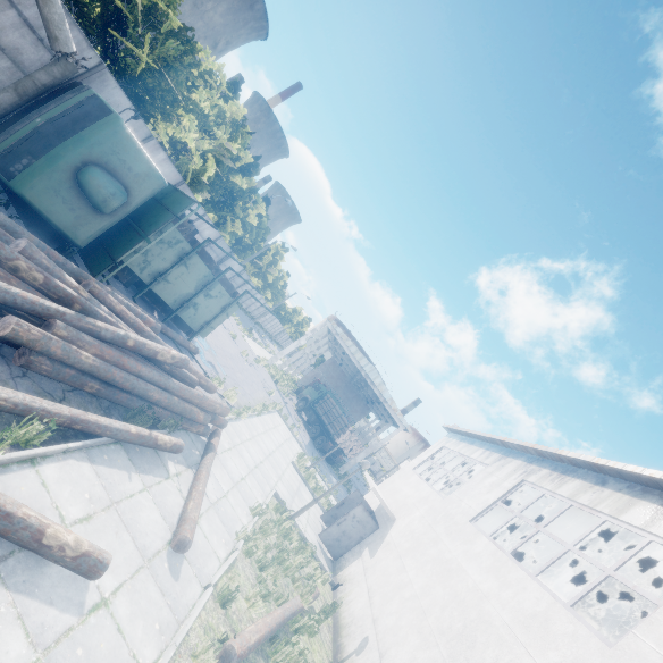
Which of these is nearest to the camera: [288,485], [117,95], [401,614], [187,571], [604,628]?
[187,571]

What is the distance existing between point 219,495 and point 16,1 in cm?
1228

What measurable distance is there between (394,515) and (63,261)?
13.9 metres

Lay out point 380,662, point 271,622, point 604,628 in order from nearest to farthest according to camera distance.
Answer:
1. point 271,622
2. point 380,662
3. point 604,628

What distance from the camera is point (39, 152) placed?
8.37m

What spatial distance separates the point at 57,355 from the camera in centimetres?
557

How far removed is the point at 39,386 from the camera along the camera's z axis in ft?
18.3

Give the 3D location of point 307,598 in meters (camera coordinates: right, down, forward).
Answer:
(-0.59, 6.35, 8.52)

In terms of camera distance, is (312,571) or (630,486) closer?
(630,486)

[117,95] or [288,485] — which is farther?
[288,485]

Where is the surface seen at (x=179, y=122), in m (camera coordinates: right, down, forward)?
(-6.60, -9.07, 15.74)

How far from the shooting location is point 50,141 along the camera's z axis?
27.5 feet

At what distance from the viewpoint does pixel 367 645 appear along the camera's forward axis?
858 cm

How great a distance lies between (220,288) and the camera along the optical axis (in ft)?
47.2

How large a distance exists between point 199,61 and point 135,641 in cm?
1785

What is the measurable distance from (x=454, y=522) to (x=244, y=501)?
21.1ft

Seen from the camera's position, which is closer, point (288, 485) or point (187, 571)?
point (187, 571)

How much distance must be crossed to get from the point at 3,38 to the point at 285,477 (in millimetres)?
16346

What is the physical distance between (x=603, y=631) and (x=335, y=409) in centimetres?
2192

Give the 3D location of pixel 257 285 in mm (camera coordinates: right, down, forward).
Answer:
(-13237, -8045, 63945)

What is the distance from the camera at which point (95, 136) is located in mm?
8047

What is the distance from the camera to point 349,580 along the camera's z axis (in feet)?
39.6

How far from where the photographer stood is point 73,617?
12.6 ft
